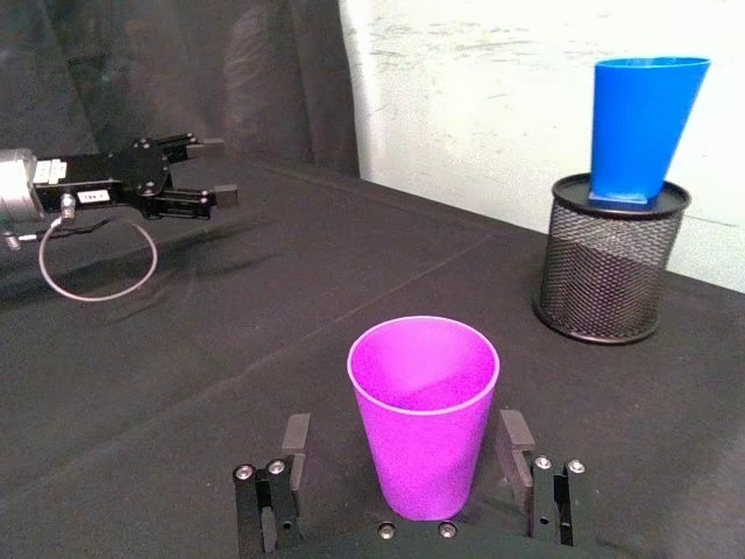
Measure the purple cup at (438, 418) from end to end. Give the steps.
True size ≈ 9.2 cm
Edges: (409, 317), (463, 505)
Size in the image = sqrt((463 - 409)^2 + (505 - 317)^2) = 196 px
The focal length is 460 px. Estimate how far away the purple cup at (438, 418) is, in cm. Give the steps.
Distance = focal length * true size / size in the image = 460 * 9.2 / 196 = 21.6 cm
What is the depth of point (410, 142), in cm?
98.1
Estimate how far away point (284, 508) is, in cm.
12.8
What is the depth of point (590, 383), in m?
0.29
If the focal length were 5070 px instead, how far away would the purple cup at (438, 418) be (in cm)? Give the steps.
Distance = focal length * true size / size in the image = 5070 * 9.2 / 196 = 238.0 cm
